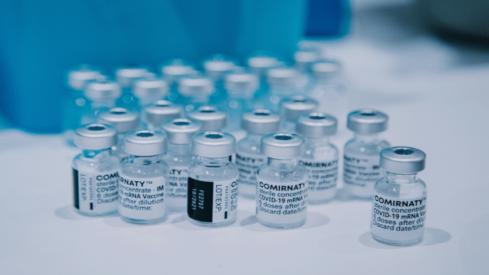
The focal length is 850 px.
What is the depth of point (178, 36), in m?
0.391
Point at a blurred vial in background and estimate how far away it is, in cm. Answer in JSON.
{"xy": [121, 125], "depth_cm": 30.0}
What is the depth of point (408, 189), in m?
0.262
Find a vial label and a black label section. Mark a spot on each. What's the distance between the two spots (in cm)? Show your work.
Vial label: pixel (398, 217), depth ≈ 25.8 cm
Black label section: pixel (200, 200), depth ≈ 27.0 cm
Difference across the image ≈ 6.1 cm
Depth difference = 27.0 − 25.8 = 1.2 cm
Total distance = √(difference across the image² + depth difference²) = √(6.1² + 1.2²) = 6.2 cm
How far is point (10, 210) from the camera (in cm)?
28.3
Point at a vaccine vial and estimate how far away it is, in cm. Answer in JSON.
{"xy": [399, 198], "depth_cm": 25.7}
